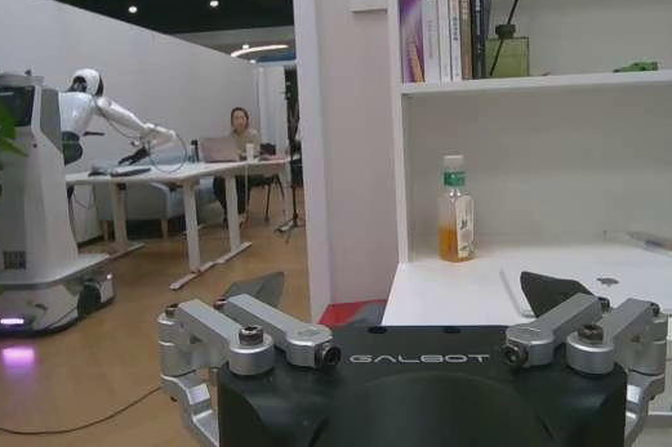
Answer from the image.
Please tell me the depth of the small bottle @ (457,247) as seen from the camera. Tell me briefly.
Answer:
From the lens, the small bottle @ (457,247) is about 97.0 centimetres away.
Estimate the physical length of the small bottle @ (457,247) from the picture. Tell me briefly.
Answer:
The length of the small bottle @ (457,247) is about 20.3 centimetres.
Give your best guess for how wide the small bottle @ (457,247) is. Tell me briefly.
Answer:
The breadth of the small bottle @ (457,247) is about 6.4 centimetres.
